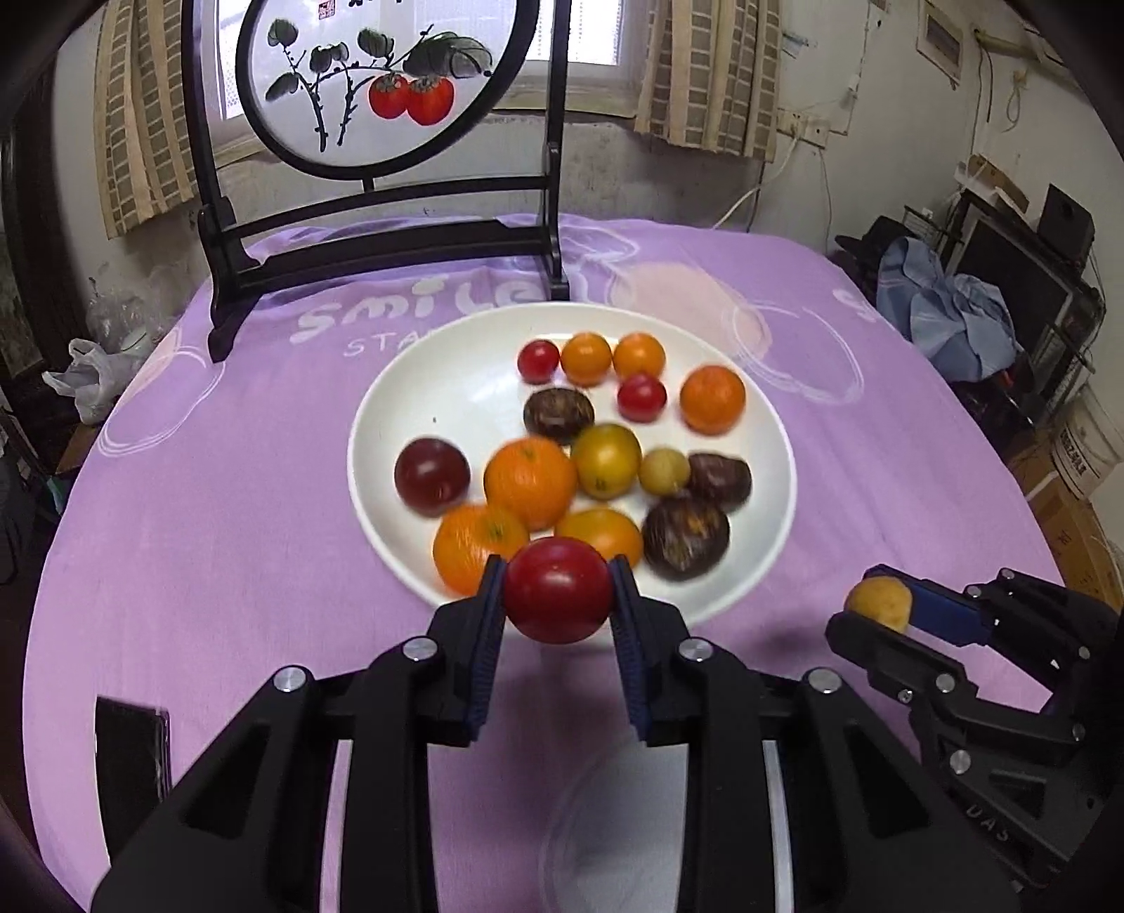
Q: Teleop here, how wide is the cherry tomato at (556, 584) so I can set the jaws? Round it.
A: 1 in
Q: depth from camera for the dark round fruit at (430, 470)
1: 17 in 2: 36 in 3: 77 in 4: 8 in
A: 4
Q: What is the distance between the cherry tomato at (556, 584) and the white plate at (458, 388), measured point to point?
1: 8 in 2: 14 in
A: 1
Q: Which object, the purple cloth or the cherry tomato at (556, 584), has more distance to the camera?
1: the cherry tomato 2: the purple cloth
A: 2
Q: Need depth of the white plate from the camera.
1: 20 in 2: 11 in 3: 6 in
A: 2
